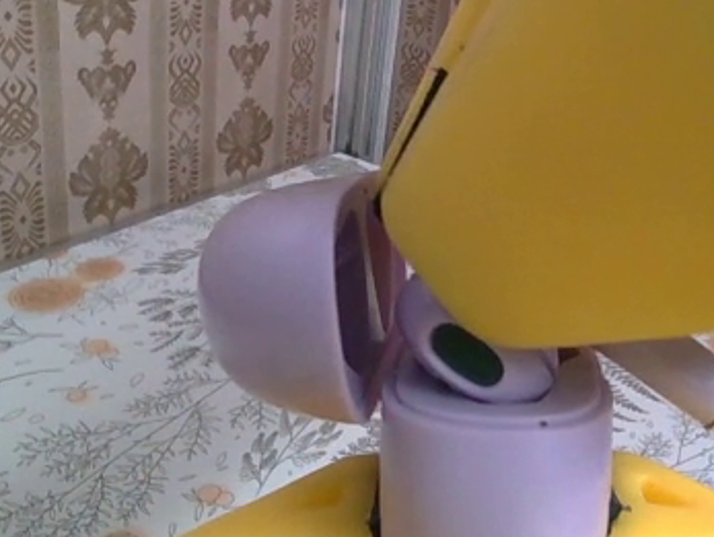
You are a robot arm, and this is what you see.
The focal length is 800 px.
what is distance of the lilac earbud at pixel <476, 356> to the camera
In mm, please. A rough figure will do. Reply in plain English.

That's 63 millimeters.

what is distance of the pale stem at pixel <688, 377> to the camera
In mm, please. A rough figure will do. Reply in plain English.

That's 72 millimeters.

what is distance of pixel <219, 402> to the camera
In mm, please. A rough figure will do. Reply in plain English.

That's 429 millimeters.

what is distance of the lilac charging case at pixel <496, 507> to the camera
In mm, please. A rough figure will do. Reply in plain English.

That's 63 millimeters.

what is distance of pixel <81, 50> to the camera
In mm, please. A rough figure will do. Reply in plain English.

That's 559 millimeters.

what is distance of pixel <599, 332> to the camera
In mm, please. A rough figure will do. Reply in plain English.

That's 53 millimeters.

